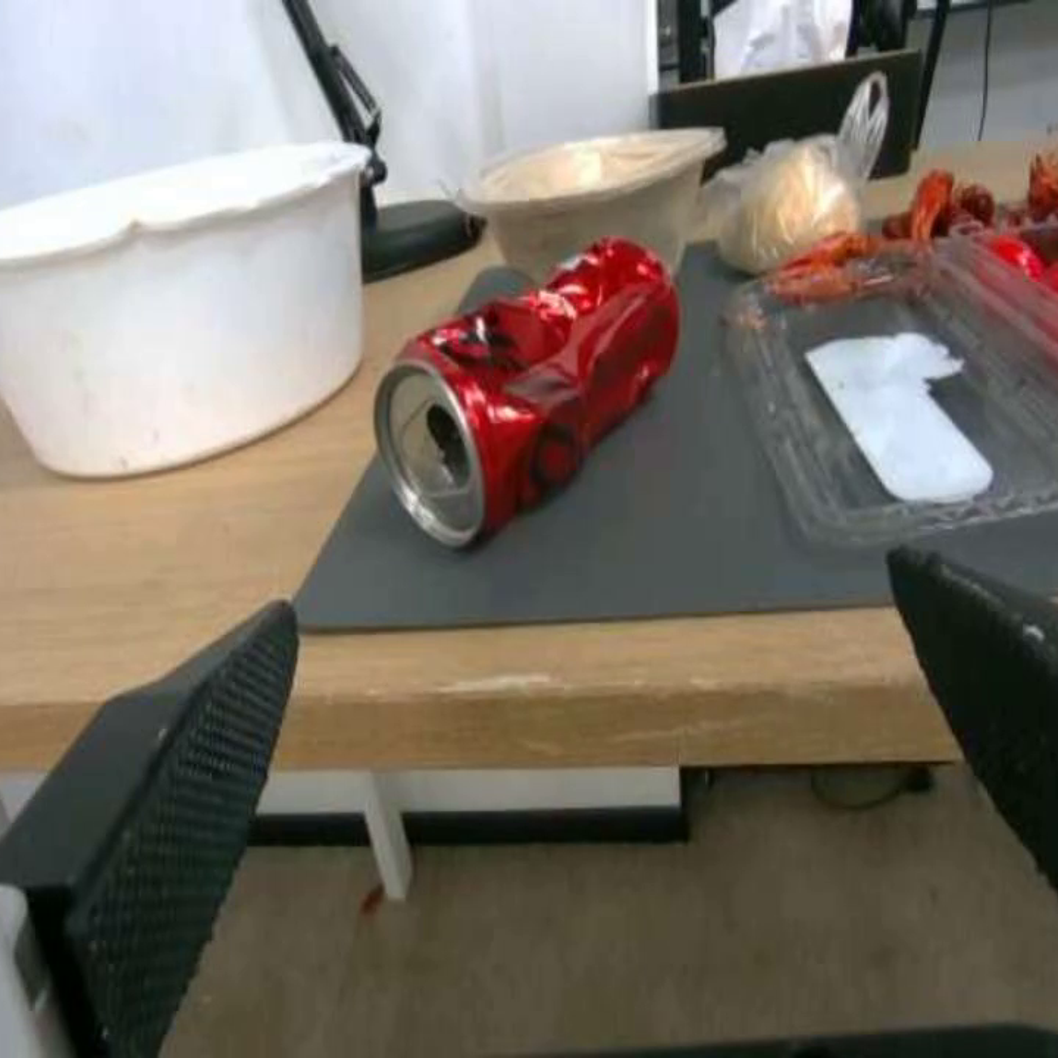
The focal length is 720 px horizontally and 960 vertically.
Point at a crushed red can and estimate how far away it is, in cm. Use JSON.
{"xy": [492, 409], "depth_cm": 24.5}
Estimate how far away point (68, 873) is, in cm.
6.8
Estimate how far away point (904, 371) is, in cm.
30.7
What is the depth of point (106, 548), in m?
0.32
